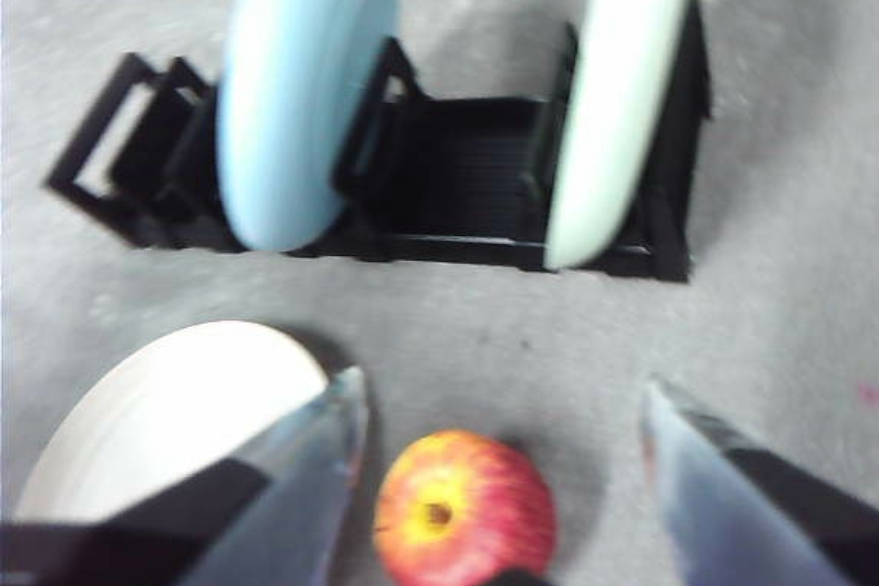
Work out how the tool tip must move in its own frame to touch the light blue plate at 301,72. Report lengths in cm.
Left: 8.4 cm, then up: 4.1 cm, then forward: 18.3 cm
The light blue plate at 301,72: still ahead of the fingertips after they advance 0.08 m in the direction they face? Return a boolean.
True
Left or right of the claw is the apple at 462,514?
Left
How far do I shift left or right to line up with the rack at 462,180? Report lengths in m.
Left: 0.024 m
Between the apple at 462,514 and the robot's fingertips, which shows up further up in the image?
The robot's fingertips
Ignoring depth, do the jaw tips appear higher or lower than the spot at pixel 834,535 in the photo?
Higher
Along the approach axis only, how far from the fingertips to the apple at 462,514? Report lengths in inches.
3.7 in
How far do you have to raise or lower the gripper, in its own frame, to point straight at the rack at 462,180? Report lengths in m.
Down: 0.036 m
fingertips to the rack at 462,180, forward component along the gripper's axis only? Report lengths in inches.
11.9 in
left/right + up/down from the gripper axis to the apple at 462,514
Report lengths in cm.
Left: 1.5 cm, then down: 11.2 cm
